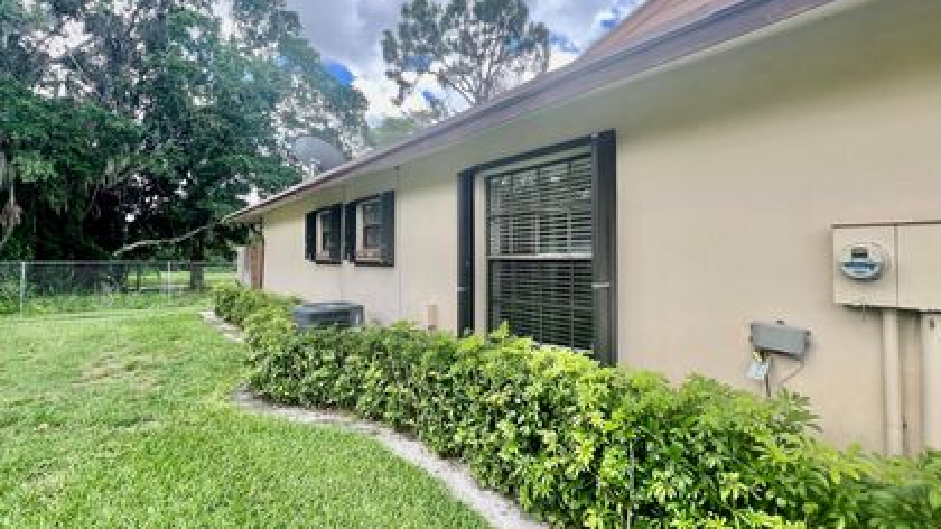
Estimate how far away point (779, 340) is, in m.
2.467
